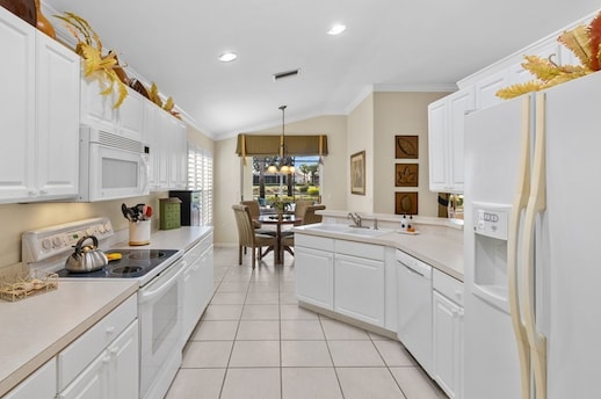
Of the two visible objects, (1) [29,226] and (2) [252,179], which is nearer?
(1) [29,226]

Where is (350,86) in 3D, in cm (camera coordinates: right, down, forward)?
(77, -176, 488)

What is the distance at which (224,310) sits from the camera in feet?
11.6

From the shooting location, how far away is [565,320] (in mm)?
1004

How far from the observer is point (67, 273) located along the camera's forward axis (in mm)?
1798

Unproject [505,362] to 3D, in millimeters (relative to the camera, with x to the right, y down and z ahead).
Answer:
(800, 638, 1296)

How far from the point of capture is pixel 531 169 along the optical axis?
1.11 metres

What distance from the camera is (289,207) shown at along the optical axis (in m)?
6.92

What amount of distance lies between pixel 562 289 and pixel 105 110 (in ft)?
8.02

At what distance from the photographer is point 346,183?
662 centimetres

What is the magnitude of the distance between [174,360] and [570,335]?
2.26 metres

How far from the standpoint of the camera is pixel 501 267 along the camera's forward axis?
1.42 meters

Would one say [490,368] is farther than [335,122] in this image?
No

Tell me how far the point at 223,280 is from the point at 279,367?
2.41m

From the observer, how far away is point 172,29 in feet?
7.72

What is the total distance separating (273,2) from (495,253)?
2170 mm

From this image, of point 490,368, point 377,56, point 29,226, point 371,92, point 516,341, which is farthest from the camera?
point 371,92

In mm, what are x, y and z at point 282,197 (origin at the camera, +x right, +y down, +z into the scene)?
(-409, -48, 6889)

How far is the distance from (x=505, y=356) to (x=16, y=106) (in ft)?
7.35

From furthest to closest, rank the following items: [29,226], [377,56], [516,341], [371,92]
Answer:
[371,92]
[377,56]
[29,226]
[516,341]

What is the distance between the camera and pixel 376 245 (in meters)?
2.93

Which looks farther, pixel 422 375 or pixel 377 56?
pixel 377 56

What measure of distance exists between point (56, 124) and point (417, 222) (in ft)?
10.2
